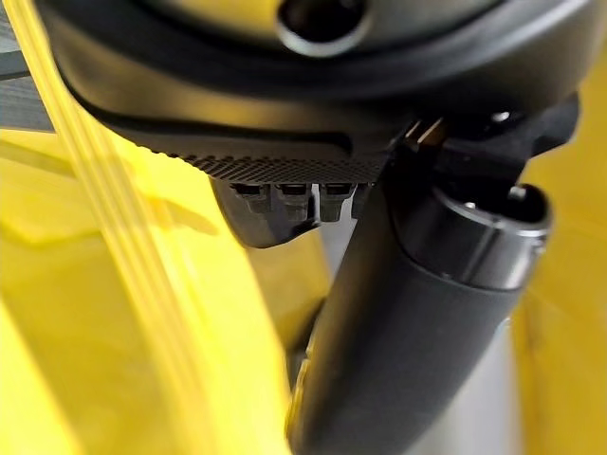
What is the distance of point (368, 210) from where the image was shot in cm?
7.8

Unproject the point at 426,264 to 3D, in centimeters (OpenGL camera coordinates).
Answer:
(2.5, -0.6, -6.7)

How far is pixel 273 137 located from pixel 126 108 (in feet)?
0.09

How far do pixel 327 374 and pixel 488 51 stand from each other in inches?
3.76

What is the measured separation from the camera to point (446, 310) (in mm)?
68

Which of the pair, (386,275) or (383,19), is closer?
(383,19)

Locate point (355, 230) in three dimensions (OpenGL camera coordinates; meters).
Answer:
(0.011, 0.003, -0.085)

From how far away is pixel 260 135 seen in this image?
6.1cm

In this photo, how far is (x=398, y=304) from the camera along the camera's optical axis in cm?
7.4

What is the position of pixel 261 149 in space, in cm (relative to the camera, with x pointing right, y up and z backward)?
(-1.3, 2.1, -6.7)

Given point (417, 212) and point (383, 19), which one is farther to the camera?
point (417, 212)

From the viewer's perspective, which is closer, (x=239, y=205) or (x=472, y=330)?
(x=472, y=330)

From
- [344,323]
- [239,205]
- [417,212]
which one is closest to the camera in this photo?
[417,212]

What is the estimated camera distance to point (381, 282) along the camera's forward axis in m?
0.08

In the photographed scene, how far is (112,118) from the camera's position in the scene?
5.8 centimetres

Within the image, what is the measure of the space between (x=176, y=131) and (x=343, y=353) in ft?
0.25

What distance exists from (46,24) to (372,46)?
51 mm

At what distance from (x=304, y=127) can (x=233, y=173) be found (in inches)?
1.46

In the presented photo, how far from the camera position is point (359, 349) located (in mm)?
85

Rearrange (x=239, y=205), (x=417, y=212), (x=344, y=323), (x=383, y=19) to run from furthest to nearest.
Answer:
(x=239, y=205), (x=344, y=323), (x=417, y=212), (x=383, y=19)

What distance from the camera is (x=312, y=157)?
0.07m

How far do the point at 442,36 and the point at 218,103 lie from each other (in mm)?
39

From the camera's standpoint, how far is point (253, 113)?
56 millimetres
